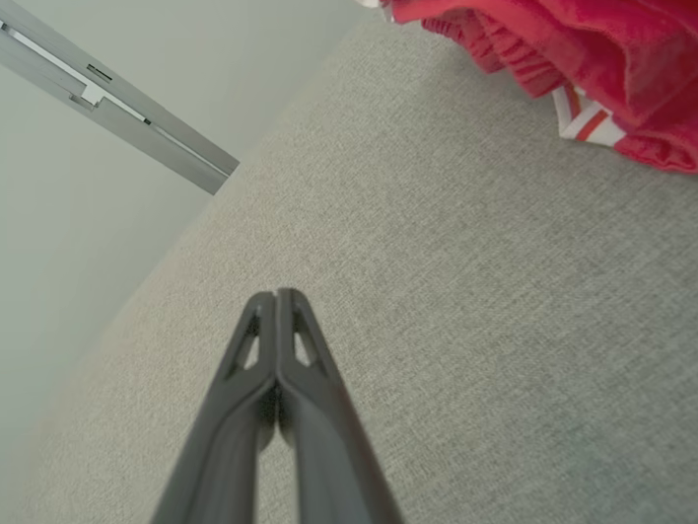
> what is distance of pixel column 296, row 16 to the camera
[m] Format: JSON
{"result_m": 0.670}
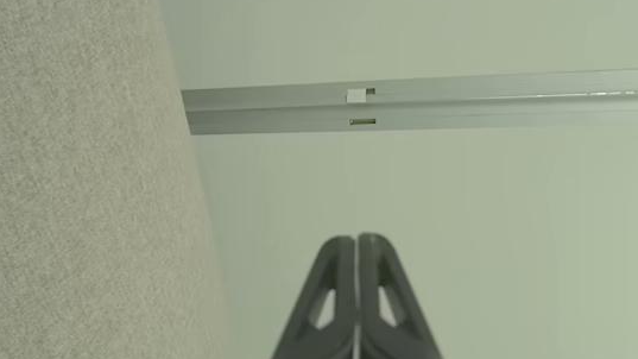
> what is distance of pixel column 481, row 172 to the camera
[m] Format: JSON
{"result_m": 0.786}
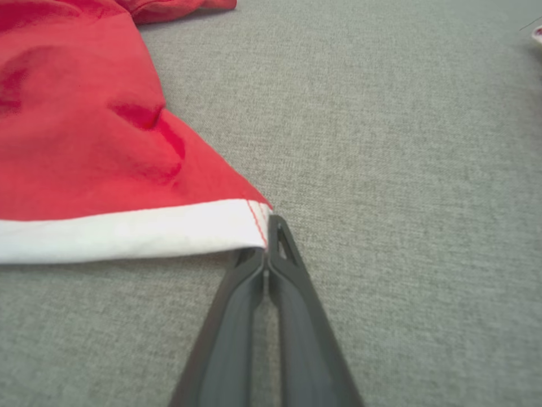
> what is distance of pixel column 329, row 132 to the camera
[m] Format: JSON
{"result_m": 0.137}
